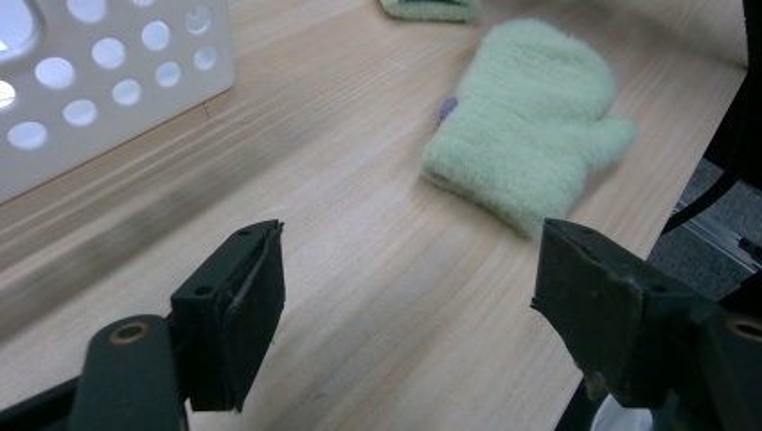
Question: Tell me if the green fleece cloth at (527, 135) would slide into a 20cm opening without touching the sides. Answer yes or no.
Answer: Yes.

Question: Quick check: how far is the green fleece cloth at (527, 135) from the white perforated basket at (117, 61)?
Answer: Around 14.4cm.

